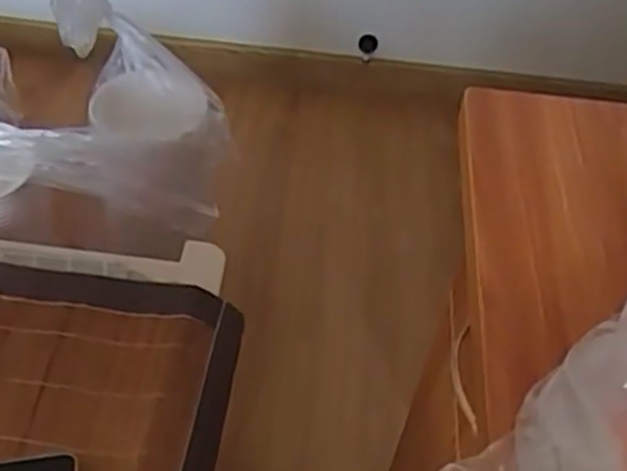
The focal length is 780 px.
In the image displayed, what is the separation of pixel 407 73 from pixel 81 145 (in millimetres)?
907

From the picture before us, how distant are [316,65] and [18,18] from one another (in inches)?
27.74

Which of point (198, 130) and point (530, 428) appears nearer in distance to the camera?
point (530, 428)

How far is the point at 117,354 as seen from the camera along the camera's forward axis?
776 mm

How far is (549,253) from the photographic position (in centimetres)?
49.5

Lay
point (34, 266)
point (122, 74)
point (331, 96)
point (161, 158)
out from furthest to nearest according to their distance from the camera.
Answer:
point (331, 96) > point (122, 74) > point (161, 158) > point (34, 266)

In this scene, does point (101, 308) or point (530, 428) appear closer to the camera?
point (530, 428)

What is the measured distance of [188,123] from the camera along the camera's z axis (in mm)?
1037

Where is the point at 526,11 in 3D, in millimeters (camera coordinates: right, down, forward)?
(410, -432, 1563)

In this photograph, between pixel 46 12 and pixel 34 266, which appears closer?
pixel 34 266

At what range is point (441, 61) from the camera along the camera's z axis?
169.1 centimetres

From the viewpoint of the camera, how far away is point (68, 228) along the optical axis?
1108mm

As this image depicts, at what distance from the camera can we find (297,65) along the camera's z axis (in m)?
1.766

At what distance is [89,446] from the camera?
2.340ft

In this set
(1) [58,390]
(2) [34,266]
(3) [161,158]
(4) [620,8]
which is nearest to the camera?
(1) [58,390]

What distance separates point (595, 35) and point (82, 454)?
1.310 metres

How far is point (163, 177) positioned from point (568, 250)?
2.083ft

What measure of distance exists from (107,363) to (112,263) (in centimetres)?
15.3

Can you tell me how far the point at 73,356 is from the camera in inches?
30.50

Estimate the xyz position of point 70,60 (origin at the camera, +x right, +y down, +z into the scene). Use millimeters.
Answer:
(-573, -413, 1830)

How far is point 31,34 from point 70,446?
53.01 inches

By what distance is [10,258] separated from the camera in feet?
2.863

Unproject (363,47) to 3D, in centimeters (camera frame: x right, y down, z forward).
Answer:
(10.8, -41.0, 174.4)
